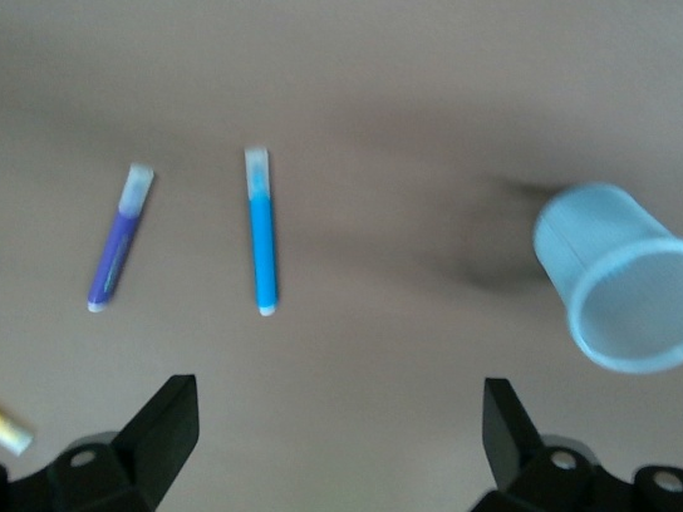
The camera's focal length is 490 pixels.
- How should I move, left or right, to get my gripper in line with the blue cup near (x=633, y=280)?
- Right, no doubt.
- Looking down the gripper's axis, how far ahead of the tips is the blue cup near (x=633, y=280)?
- The blue cup near (x=633, y=280): 18.6 cm.
